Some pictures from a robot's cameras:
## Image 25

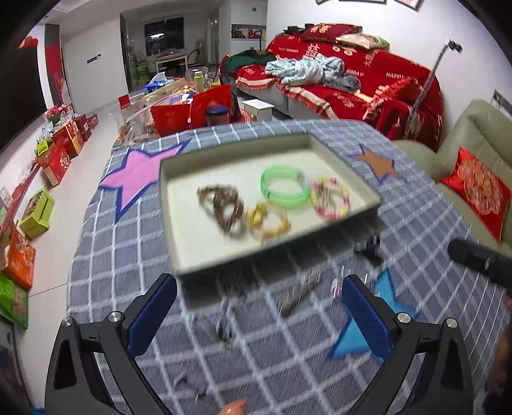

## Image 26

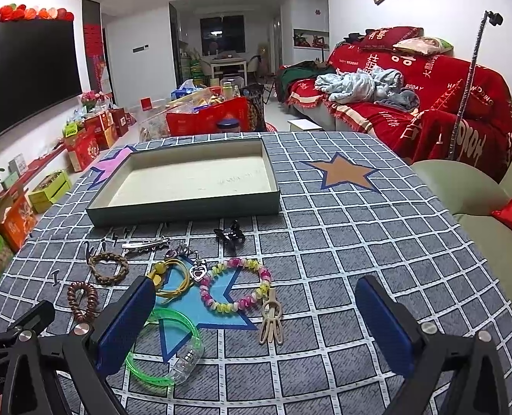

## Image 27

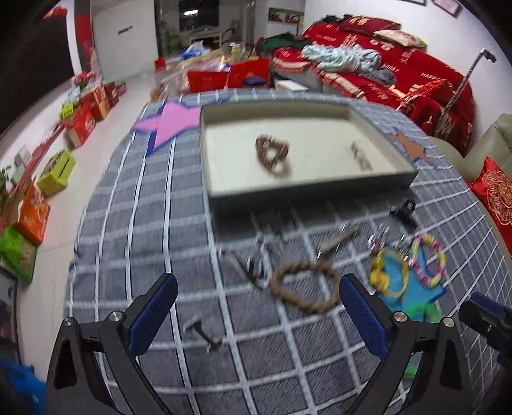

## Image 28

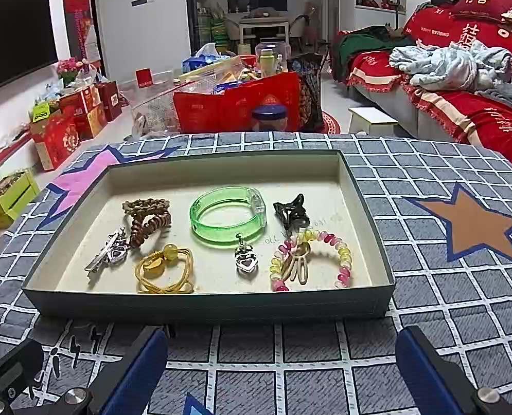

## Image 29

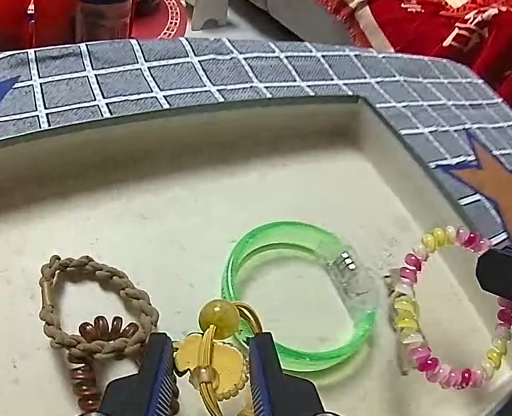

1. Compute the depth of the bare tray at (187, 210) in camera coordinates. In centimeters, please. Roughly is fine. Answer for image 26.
30
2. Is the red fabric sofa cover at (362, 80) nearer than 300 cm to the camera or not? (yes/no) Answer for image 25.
Yes.
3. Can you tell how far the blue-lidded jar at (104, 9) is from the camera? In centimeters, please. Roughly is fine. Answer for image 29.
55
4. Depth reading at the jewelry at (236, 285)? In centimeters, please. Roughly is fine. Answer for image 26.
23
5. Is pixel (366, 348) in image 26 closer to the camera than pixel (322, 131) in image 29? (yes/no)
Yes.
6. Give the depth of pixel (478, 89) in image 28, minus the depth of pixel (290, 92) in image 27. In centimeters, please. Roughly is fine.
73
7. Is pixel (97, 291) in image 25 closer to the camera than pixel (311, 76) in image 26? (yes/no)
Yes.
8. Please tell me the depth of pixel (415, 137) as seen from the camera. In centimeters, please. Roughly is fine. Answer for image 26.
79
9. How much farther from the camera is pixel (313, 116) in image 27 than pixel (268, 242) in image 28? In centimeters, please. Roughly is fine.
5
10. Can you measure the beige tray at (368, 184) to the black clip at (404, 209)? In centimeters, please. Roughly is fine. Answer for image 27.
6
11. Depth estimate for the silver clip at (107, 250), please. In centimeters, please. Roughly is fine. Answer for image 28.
27
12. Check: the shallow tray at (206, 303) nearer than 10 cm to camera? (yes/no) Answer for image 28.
No.
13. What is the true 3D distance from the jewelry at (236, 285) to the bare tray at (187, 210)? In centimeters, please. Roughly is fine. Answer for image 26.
13
